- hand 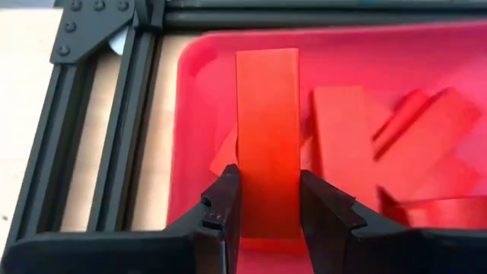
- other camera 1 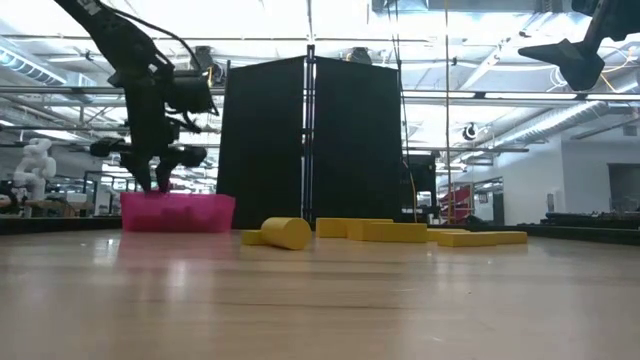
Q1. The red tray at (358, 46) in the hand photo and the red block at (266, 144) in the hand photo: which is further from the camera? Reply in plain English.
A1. Of the red tray at (358, 46) in the hand photo and the red block at (266, 144) in the hand photo, the more distant from the viewpoint is the red tray.

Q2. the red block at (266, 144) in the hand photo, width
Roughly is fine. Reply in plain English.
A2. The real width of the red block at (266, 144) in the hand photo is roughly 24 mm.

